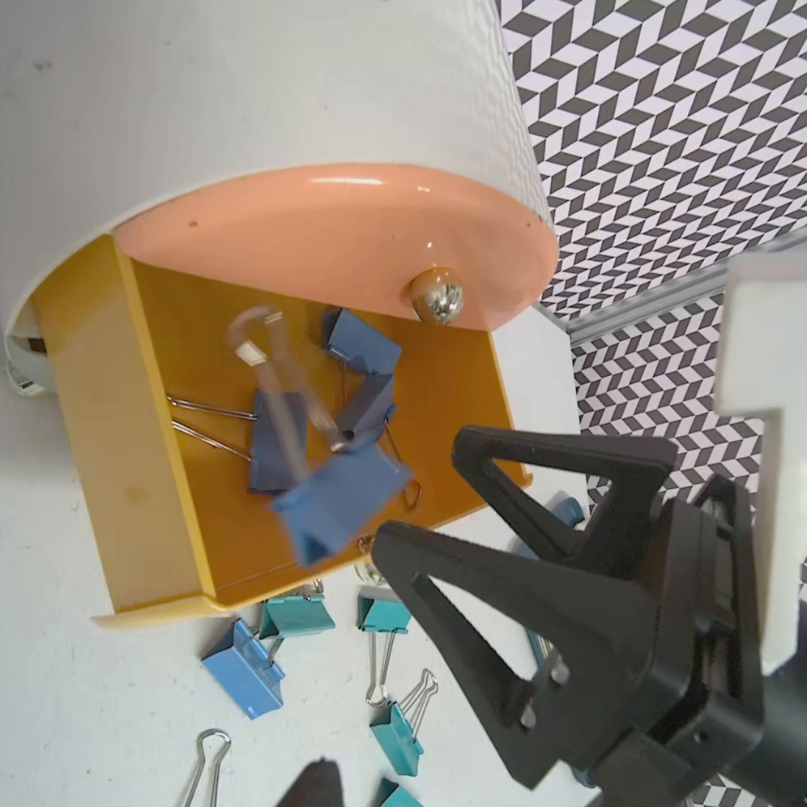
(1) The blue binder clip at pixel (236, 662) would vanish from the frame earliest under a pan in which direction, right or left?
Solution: right
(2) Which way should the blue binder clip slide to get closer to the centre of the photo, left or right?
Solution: right
